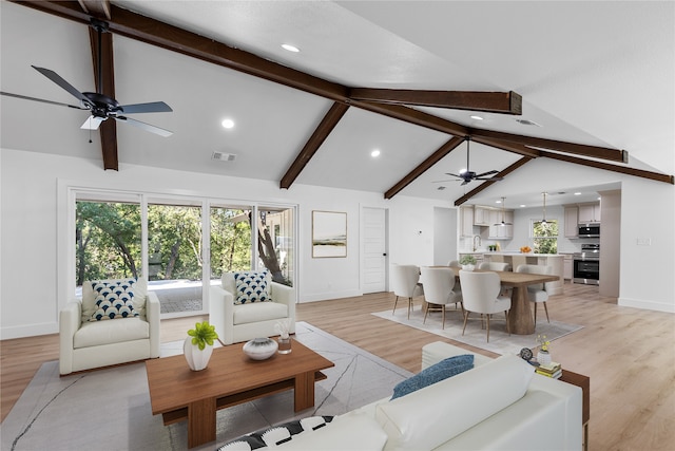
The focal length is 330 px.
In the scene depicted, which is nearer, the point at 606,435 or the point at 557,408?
the point at 557,408

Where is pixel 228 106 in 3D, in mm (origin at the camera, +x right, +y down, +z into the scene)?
(-1377, -1503, 4160)

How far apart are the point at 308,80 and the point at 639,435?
412 centimetres

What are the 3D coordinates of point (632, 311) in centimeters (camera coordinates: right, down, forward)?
(511, 148, 572)

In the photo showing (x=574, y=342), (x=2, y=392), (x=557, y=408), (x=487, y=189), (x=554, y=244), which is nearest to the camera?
(x=557, y=408)

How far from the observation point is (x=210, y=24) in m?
2.82

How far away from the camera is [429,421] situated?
1.03 metres

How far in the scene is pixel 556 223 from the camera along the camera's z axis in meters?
9.97

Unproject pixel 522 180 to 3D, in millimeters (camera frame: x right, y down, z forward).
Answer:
(4255, -1042, 7582)

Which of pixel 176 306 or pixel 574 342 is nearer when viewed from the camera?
pixel 574 342

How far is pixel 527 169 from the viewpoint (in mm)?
7484

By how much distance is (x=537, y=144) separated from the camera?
5285 millimetres

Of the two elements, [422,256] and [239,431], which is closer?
[239,431]

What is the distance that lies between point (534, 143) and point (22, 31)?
6.42m

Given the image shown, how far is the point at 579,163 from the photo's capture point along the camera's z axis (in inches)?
254

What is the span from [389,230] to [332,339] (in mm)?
4098

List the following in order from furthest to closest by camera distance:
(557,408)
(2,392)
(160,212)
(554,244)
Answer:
(554,244)
(160,212)
(2,392)
(557,408)

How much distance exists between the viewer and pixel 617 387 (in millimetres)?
2814

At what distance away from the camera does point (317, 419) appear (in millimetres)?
1662

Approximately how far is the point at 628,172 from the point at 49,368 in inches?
346

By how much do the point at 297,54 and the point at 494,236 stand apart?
368 inches

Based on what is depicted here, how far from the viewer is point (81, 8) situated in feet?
8.48

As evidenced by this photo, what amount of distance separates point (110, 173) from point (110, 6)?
8.85 ft
